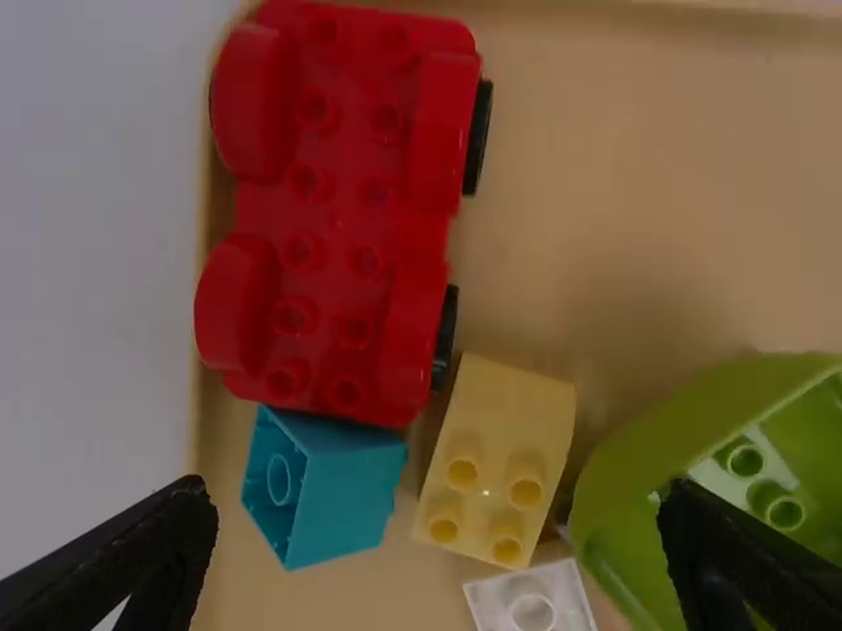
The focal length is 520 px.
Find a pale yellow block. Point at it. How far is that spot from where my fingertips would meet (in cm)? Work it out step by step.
Where the fingertips would meet: pixel (434, 506), depth ≈ 9.5 cm
Pale yellow block: pixel (507, 430), depth ≈ 12.9 cm
Forward = object depth - fingertip depth = 12.9 - 9.5 = 3.4 cm
Right of the fingertips ≈ 1.8 cm
Down from the fingertips ≈ -0.7 cm
Straight-line distance = √(forward² + right² + down²) = √(3.4² + 1.8² + (-0.7)²) = 3.9 cm
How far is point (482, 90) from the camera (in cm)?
11.4
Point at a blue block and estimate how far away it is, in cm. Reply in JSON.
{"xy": [322, 476], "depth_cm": 12.4}
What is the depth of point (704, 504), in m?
0.081
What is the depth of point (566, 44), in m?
0.129
